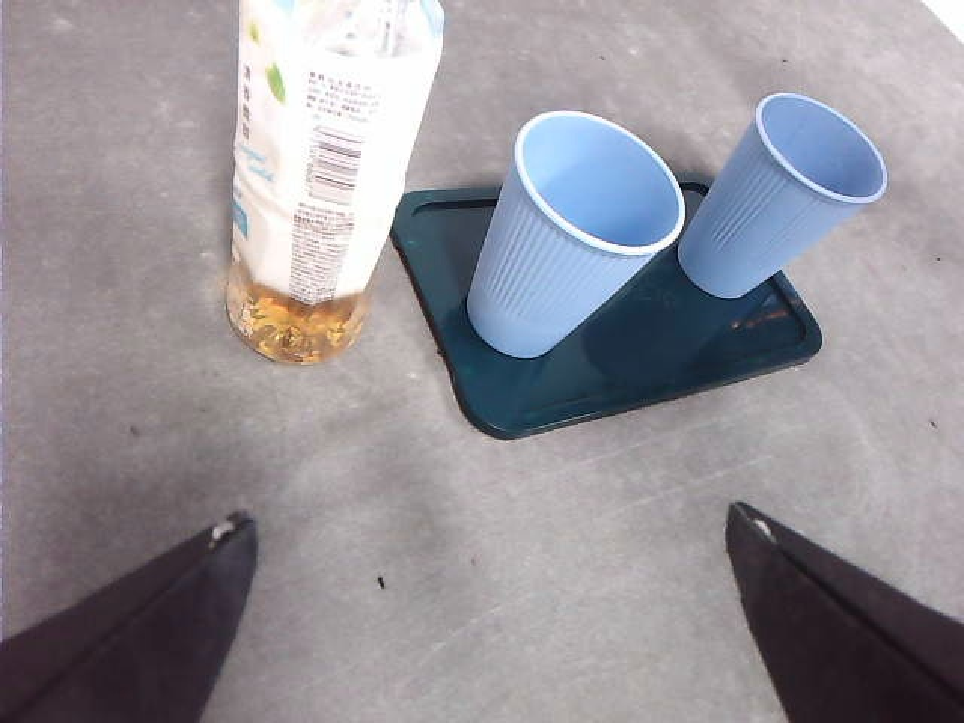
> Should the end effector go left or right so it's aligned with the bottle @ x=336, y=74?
Left.
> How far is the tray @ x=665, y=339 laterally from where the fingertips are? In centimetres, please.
Right by 10.4 cm.
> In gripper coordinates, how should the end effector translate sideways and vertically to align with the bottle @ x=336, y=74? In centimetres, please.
Left by 4.7 cm, up by 8.0 cm.
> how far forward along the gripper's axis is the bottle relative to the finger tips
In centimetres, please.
11.2 cm.
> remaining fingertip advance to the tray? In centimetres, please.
29.3 cm.
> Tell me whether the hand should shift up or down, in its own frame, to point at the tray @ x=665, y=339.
Down.
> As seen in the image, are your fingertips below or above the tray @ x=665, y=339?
Below.
